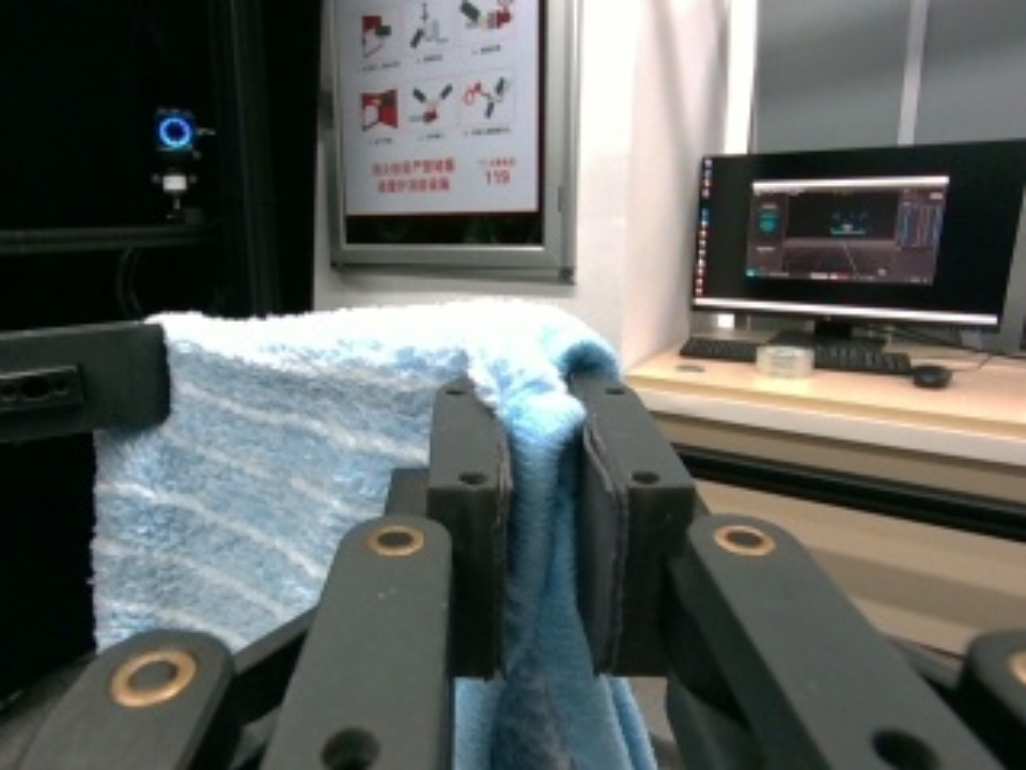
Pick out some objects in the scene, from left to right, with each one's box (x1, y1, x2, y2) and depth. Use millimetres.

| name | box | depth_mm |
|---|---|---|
| framed wall poster | [324, 0, 577, 279] | 1433 |
| black keyboard | [680, 337, 914, 375] | 1360 |
| black computer mouse | [911, 366, 952, 388] | 1237 |

